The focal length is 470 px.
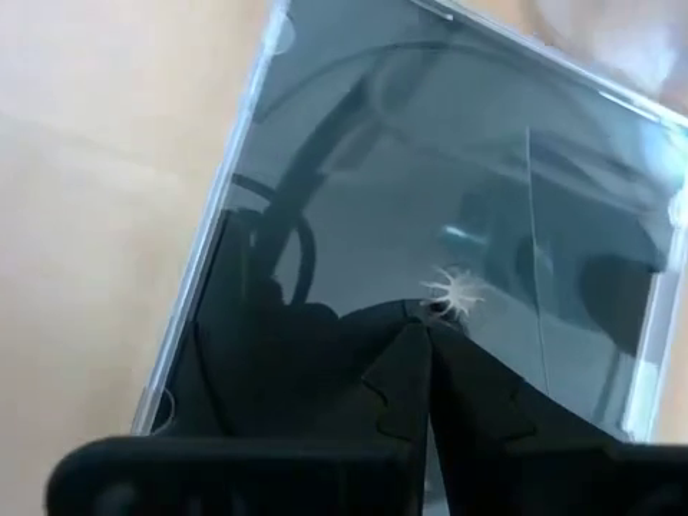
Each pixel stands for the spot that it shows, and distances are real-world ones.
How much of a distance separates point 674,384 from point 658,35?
0.325ft

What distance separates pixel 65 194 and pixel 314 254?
51 mm

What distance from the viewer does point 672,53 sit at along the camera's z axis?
128 millimetres

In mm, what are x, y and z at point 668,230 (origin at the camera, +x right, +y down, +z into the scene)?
(93, -8, 128)

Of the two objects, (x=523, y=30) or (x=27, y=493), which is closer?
(x=27, y=493)

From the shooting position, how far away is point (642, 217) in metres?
0.127

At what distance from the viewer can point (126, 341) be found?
0.093 metres

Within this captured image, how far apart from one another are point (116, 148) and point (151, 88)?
0.014 meters

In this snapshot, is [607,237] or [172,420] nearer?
[172,420]

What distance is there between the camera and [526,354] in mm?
119

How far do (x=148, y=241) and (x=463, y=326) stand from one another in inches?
2.96

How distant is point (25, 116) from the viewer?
0.295ft

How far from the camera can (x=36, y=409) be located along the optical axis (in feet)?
0.294

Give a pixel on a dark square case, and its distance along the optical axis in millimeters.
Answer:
(447, 244), 116 millimeters

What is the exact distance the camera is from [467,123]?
4.66 inches

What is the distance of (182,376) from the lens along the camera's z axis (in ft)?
0.327

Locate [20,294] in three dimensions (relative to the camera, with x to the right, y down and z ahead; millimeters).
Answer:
(-61, 7, 89)
